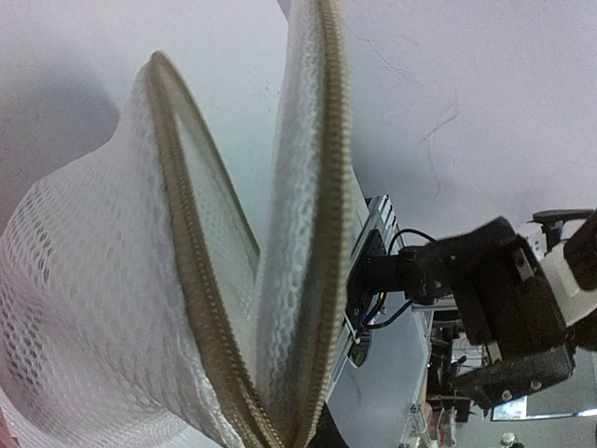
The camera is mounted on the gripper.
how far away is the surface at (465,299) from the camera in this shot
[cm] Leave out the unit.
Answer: 20.5
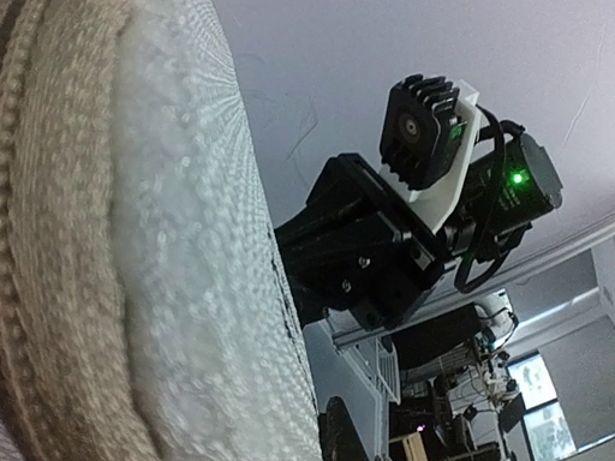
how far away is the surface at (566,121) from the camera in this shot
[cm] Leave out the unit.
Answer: 60.6
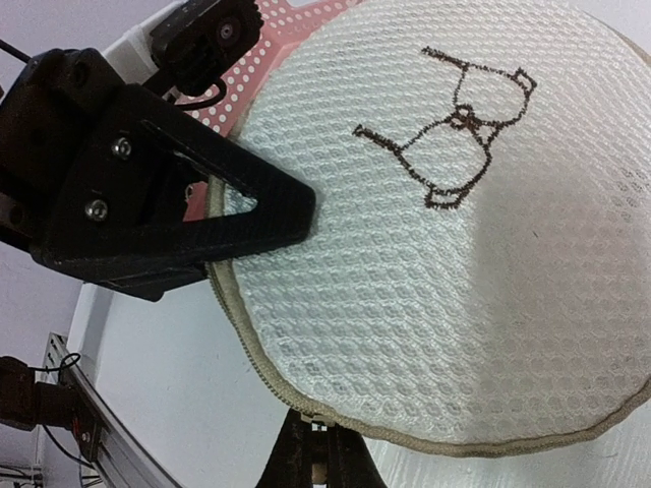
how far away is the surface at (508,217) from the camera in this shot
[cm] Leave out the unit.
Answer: 7.9
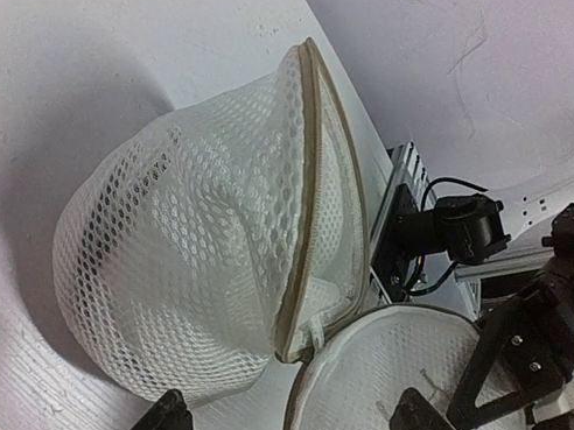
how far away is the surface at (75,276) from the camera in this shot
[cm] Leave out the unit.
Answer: 16.2
